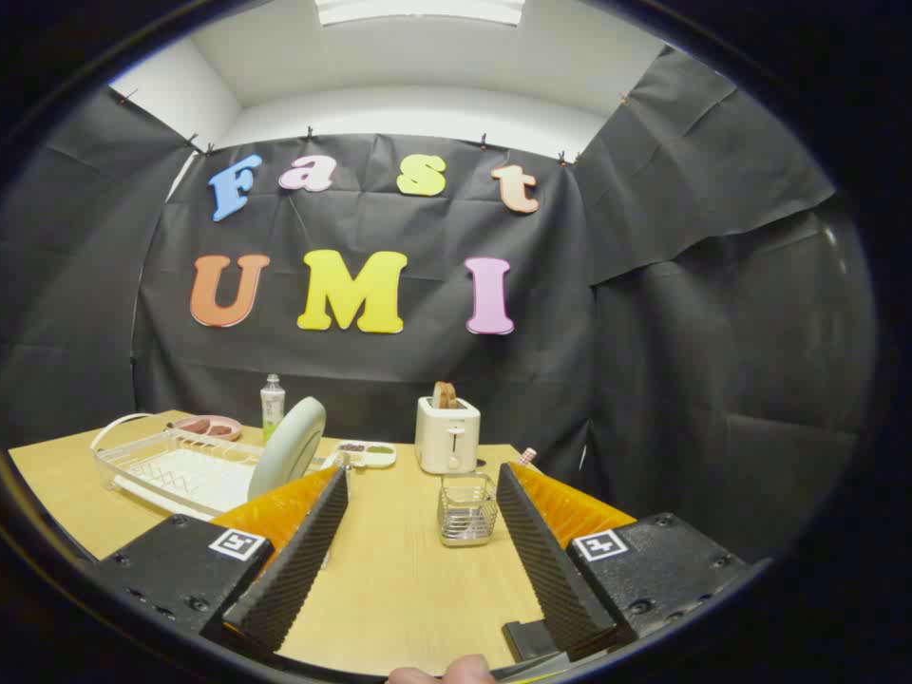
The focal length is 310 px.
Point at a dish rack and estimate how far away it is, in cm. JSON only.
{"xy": [210, 464], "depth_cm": 45.2}
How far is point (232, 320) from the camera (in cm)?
88.2
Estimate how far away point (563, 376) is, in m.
1.013
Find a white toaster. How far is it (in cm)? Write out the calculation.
Pixel: (446, 426)
Opposite edges: (415, 433), (477, 438)
Span in the image = √((477 − 415)² + (438 − 433)²) = 62 px
Actual span ≈ 13.5 cm
Depth = focal length × actual span ÷ span in the image = 310 × 13.5 ÷ 62 = 67.5 cm
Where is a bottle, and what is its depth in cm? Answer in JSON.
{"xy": [273, 392], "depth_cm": 66.2}
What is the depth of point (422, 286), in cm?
100.9
